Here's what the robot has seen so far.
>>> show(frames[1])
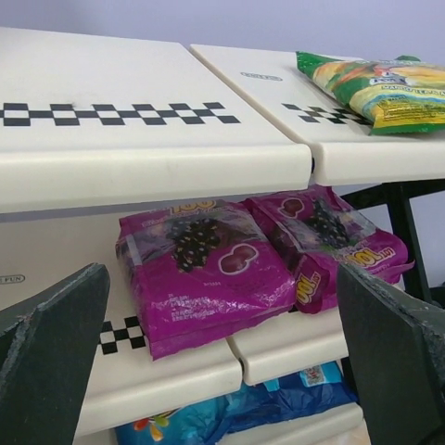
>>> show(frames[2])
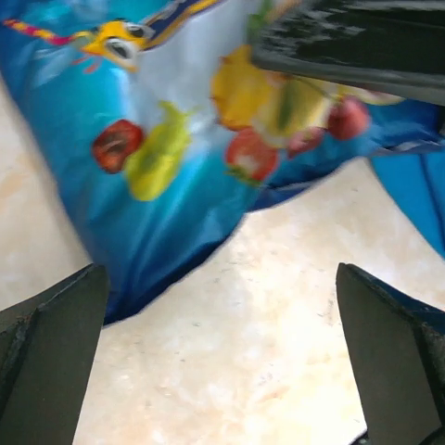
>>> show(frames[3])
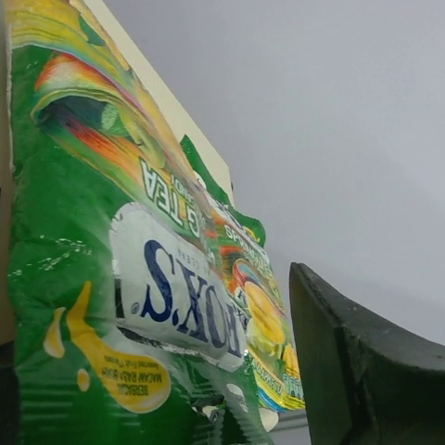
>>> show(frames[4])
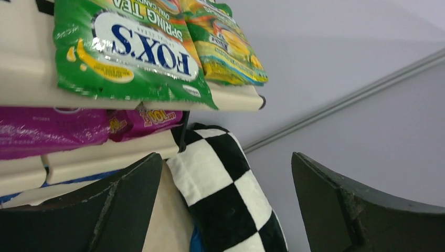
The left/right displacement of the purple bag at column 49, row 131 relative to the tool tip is 0.18 m to the left.
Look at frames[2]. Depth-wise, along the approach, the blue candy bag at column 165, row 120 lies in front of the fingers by 0.07 m.
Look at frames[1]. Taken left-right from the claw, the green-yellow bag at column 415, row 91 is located 0.14 m to the right.
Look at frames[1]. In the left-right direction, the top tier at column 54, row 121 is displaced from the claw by 0.09 m to the left.
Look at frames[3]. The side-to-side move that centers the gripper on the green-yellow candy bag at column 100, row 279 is 0.02 m to the left.
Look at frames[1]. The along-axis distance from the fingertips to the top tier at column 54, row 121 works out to 0.10 m.
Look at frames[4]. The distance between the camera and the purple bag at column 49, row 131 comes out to 0.23 m.
